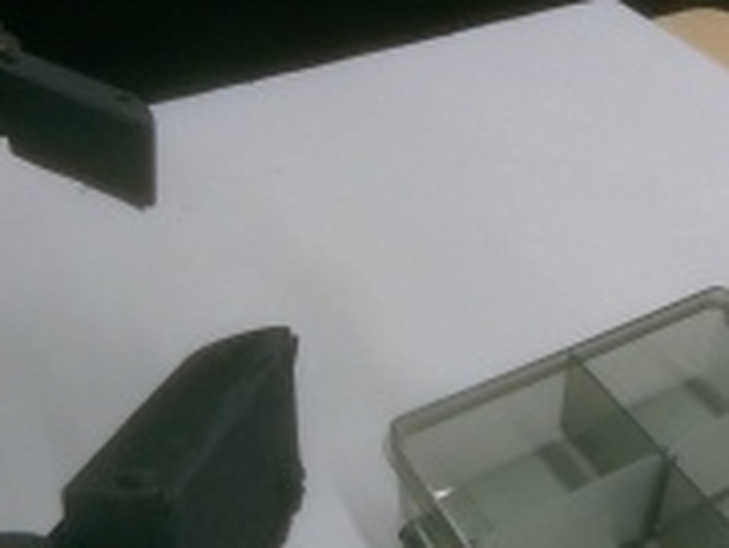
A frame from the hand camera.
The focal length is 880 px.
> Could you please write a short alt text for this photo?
Gripper and clear compartment box on white surface
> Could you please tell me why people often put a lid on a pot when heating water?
A lid traps heat and steam, so the water boils sooner.
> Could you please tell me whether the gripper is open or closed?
The gripper is open, with a gap between its two dark fingers.
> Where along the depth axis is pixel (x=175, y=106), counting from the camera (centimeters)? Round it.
approximately 49 cm
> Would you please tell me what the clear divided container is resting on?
The clear divided container is resting on a white surface.
